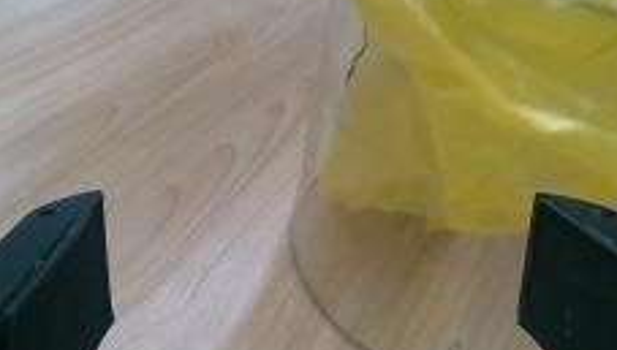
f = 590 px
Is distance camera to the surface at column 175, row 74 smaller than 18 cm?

No.

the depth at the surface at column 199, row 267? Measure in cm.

24.6

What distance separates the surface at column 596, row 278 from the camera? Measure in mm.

83

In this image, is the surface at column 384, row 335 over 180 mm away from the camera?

Yes.

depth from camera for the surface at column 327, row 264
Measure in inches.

10.2

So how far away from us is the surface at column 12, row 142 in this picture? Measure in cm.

27.6

